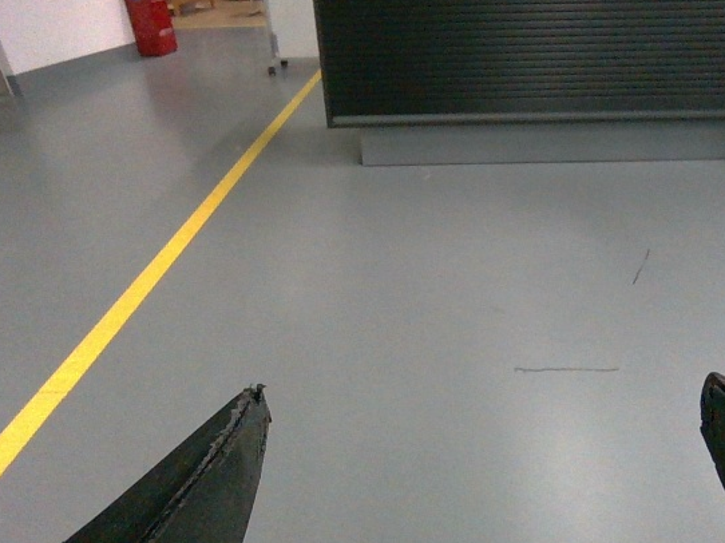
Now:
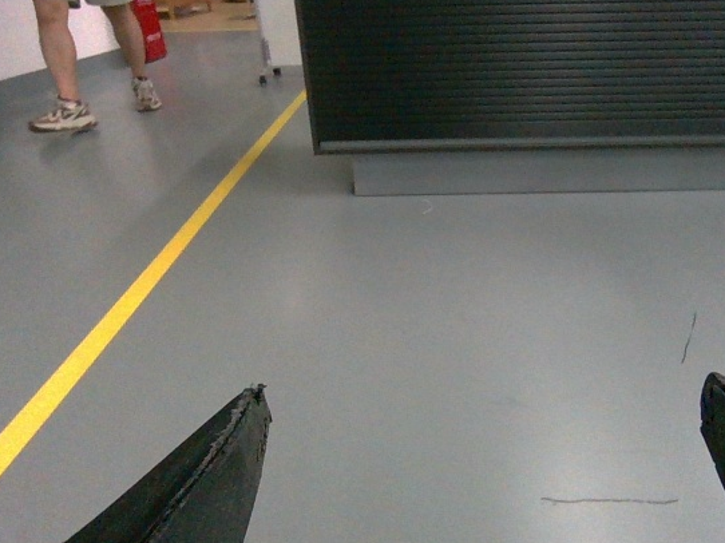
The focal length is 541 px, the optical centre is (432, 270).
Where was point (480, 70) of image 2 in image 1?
[474, 53]
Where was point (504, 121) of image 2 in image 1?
[495, 97]
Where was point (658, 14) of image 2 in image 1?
[626, 4]
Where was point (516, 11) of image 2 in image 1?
[505, 2]
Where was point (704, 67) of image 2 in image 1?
[666, 50]
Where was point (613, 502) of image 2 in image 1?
[577, 373]
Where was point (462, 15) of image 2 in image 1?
[458, 5]
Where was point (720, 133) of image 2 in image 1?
[682, 108]
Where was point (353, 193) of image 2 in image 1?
[361, 164]
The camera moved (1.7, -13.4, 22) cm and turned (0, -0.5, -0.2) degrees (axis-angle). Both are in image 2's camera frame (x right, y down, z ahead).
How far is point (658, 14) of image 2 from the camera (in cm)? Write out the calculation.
Match in image 1: (626, 4)
Lens distortion: small
With the camera's turn undone = (626, 4) rotated by (0, 0.5, 0.2) degrees = (632, 4)
Shift in x = 632 − 658 = -26 px
Pixels from centre = 632 − 432 = 200 px
Depth = (focal length × move right − pixels from centre × move ahead) / shift = (541 × 1.7 − 200 × 22) / (-26) = (919.7 − 4400) / (-26) = -3480.3 / (-26) = 133.9 cm
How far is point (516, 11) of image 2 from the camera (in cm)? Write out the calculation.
Match in image 1: (505, 2)
Lens distortion: small
With the camera's turn undone = (505, 2) rotated by (0, 0.5, 0.2) degrees = (511, 2)
Shift in y = 2 − 11 = -9 px, too small to triangulate
Depth ≈ 133.6 cm
